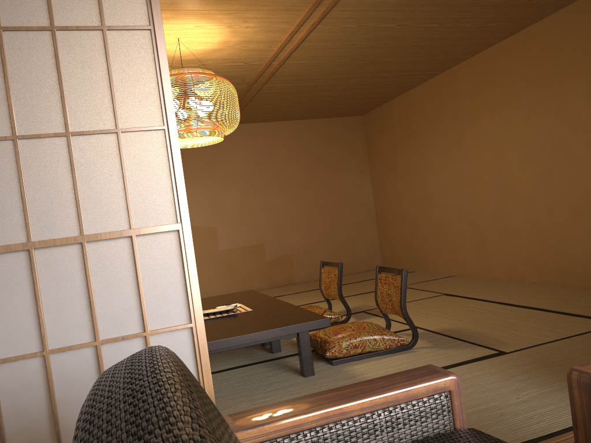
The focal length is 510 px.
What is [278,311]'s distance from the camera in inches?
140

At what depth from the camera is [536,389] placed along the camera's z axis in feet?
8.17

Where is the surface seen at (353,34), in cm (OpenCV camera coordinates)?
(50, -171, 445)

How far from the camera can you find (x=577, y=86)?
4.46m

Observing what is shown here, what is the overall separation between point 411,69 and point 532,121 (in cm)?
152

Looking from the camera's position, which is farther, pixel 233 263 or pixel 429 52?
pixel 233 263

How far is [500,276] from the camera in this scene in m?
5.70

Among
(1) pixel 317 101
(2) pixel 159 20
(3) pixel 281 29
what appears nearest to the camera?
(2) pixel 159 20

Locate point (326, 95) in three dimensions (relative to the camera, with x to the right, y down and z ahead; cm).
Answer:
(40, -175, 655)

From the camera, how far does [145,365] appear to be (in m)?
0.82

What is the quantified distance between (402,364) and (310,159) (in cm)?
521

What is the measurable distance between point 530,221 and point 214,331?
3596 millimetres

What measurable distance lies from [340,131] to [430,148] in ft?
6.23

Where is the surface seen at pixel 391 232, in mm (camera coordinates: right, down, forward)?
(1481, 7, 7885)

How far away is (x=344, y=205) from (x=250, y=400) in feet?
18.2

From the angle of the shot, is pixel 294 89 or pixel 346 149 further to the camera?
pixel 346 149

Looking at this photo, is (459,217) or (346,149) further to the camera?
(346,149)

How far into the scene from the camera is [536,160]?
16.4 feet

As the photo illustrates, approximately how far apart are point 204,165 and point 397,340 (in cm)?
483

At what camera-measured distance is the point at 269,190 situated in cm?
776

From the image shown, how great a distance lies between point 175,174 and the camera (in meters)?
1.50

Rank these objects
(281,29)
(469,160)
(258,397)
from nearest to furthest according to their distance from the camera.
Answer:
(258,397) → (281,29) → (469,160)

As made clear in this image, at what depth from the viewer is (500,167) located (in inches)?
216
